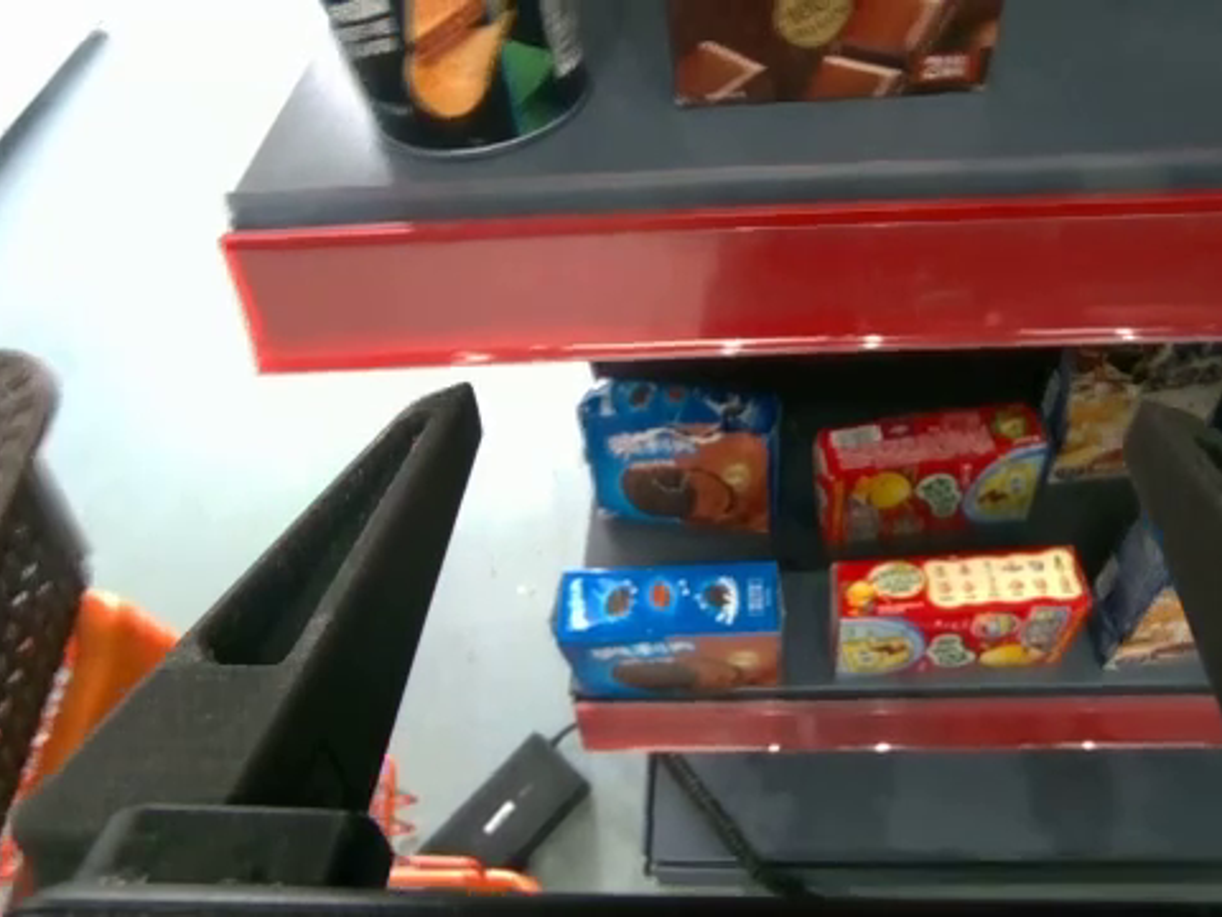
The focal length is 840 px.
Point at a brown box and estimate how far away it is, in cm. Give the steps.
Pixel: (762, 49)
Edges: (673, 52), (991, 52)
Size in pixels = 991 - 673 = 318 px
Actual size ≈ 8.6 cm
Depth = focal length · actual size / size in pixels = 840 · 8.6 / 318 = 22.7 cm
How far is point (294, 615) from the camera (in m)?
0.090
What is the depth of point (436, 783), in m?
1.073
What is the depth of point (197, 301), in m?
1.589
